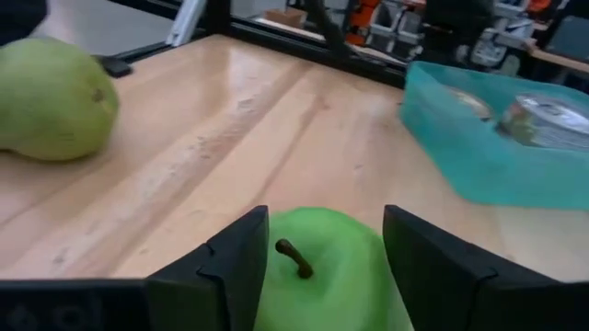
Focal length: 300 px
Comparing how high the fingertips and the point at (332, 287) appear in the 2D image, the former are higher.
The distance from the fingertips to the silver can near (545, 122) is 289 mm.
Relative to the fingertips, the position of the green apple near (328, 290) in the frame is lower.
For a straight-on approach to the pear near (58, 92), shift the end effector 155 mm left and 36 mm up.
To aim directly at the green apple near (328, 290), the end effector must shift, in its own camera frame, down.
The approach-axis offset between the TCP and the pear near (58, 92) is 88 mm.
